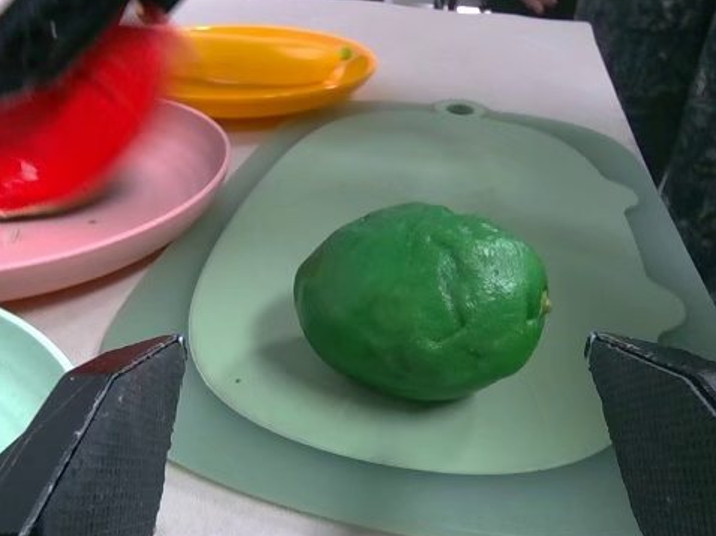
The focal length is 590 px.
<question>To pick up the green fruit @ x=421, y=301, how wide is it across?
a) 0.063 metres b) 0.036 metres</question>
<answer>a)</answer>
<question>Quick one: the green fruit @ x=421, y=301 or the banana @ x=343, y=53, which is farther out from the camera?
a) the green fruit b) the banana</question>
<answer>b)</answer>
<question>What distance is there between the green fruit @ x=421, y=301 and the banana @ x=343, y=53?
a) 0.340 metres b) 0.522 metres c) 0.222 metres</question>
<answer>a)</answer>
